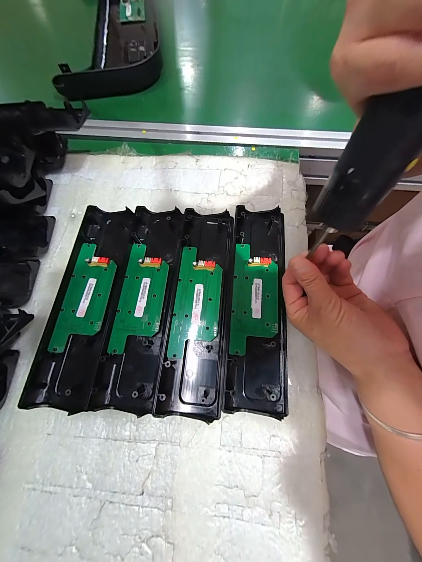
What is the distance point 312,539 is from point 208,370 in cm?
16.9

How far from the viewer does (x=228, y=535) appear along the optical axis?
183mm

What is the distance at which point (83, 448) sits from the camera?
0.207m

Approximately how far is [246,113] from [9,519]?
0.715m

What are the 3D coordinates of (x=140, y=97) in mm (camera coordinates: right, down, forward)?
(-138, -361, 394)

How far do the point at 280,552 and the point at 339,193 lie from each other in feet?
0.981

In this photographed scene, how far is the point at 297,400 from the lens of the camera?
214 millimetres

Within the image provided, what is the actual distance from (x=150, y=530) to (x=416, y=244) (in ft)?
1.091

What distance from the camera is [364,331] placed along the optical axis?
154 millimetres

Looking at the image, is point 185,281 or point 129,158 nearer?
point 185,281

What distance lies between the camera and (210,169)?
0.321 metres

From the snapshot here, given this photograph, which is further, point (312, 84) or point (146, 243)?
point (312, 84)

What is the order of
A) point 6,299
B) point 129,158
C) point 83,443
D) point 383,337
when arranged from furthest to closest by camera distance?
point 129,158 → point 6,299 → point 83,443 → point 383,337

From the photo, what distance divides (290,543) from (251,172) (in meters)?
0.429

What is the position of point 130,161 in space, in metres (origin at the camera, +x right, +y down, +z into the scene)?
(-0.134, -0.199, 0.332)

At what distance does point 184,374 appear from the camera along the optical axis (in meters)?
0.223

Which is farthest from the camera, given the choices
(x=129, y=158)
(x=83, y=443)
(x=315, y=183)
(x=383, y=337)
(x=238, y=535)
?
(x=315, y=183)

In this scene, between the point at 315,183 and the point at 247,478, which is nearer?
the point at 247,478

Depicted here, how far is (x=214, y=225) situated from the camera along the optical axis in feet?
0.947

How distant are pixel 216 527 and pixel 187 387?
12.1cm

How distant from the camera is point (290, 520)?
0.184 metres

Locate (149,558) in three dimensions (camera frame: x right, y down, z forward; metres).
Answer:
(-0.056, 0.249, 0.179)

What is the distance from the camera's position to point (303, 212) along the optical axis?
0.294 meters
